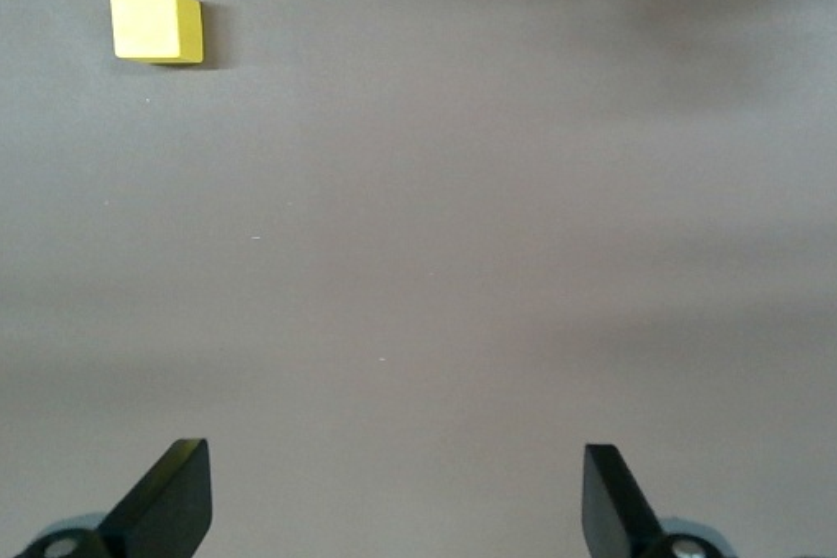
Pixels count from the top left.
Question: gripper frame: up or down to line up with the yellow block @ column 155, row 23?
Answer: up

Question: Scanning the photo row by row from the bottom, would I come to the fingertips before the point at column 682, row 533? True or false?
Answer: false

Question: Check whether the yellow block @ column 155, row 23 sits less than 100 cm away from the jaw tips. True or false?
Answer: true

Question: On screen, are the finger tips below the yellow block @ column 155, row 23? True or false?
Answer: true

